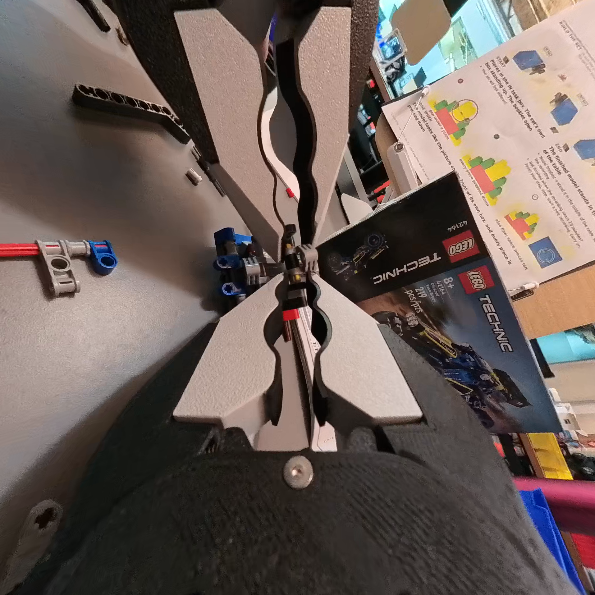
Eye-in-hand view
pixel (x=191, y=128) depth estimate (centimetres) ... 9.0
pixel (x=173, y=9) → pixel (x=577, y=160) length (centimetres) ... 42.7
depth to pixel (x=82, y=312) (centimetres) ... 10.7
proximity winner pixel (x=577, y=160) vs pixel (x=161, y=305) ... pixel (x=161, y=305)
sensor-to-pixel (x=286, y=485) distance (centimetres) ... 4.8
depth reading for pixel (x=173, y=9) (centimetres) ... 7.4
